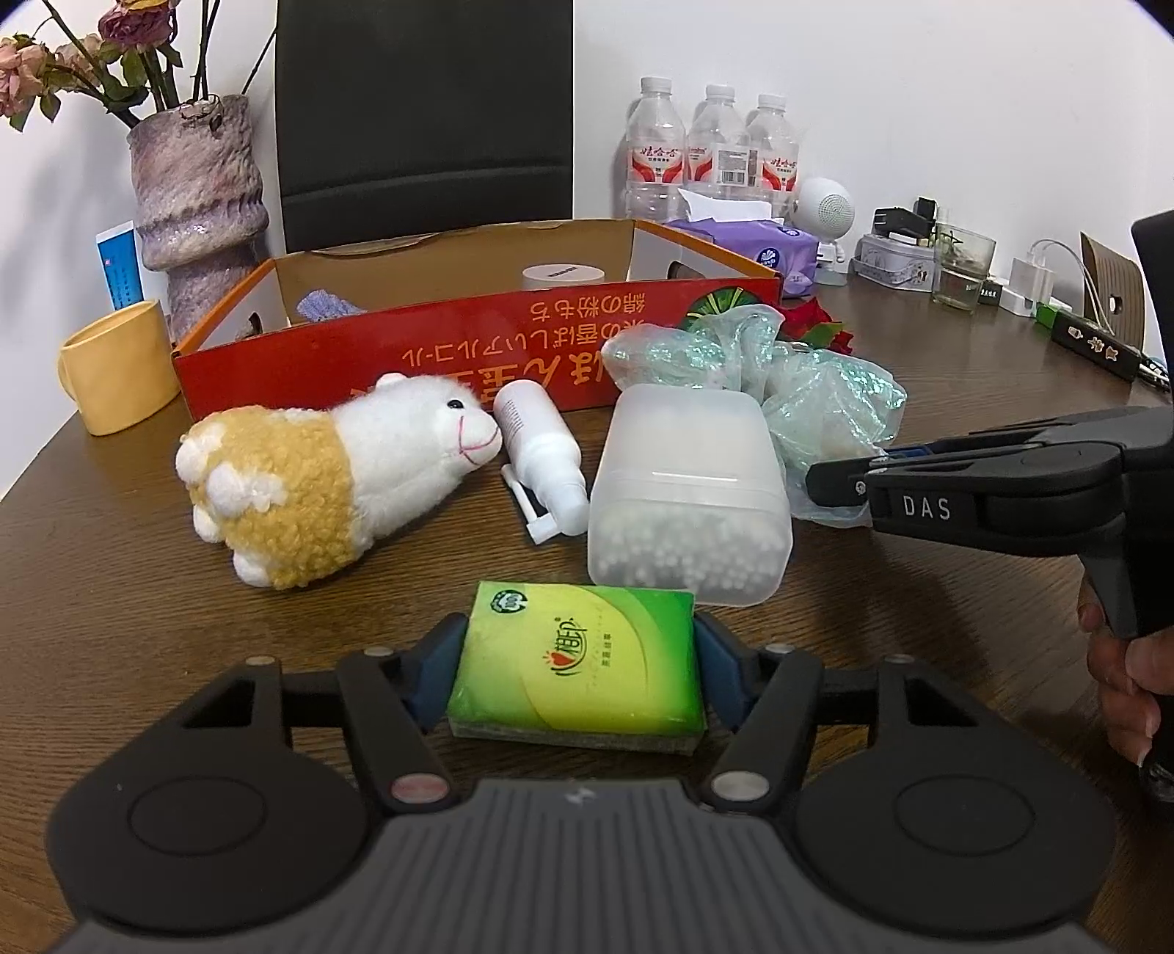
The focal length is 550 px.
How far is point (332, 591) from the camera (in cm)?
18.4
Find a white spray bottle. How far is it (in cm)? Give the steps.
Pixel: (540, 452)
Edge pixels: (508, 464), (580, 452)
Size in the image = √((580 − 508)² + (464 − 452)²) = 73 px
True size ≈ 3.0 cm
Distance from the camera = focal length × true size / size in the image = 550 × 3.0 / 73 = 22.6 cm
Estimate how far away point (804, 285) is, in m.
0.497
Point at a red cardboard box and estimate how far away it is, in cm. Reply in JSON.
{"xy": [470, 346], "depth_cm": 25.1}
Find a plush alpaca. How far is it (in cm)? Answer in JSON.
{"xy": [323, 478], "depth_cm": 16.6}
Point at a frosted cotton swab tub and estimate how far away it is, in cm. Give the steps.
Pixel: (690, 492)
Edge pixels: (593, 488), (788, 502)
Size in the image = √((788 − 593)² + (502 − 488)²) = 196 px
True size ≈ 6.3 cm
Distance from the camera = focal length × true size / size in the image = 550 × 6.3 / 196 = 17.7 cm
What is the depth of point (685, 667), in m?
0.131
